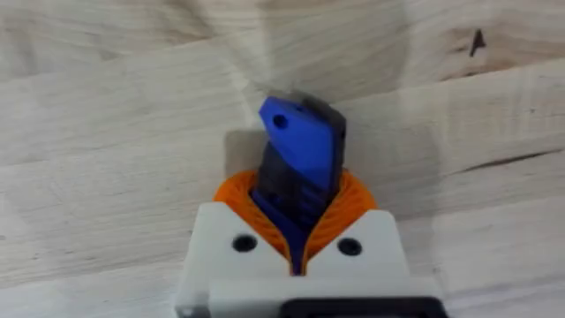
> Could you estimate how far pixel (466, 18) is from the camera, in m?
0.16 m.
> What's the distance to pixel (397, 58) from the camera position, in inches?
6 in.
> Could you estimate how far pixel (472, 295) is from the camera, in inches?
10 in.
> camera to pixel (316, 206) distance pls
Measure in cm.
16 cm.
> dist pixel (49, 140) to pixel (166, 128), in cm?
7 cm.
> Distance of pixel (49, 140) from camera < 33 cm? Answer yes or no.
Yes.
